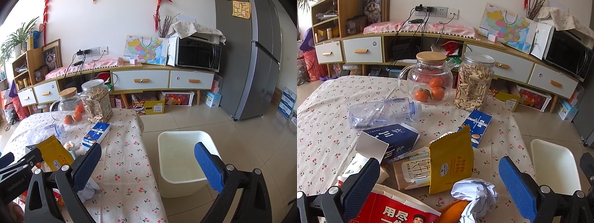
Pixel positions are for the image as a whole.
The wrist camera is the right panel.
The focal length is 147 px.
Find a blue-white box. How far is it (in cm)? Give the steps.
Location: (478, 125)
Edges: (463, 121), (484, 132)
Size in pixels = √((484 − 463)² + (132 − 121)²) = 24 px
Actual size ≈ 5.6 cm
Distance = focal length × actual size / size in pixels = 147 × 5.6 / 24 = 34.3 cm
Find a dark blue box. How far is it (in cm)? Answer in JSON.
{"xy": [392, 139], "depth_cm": 22.2}
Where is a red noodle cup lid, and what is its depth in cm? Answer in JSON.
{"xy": [395, 222], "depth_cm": 15.4}
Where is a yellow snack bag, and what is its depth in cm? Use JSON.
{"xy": [452, 163], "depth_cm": 20.5}
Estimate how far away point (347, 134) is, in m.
0.305
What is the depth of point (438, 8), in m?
0.896
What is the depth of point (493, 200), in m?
0.181
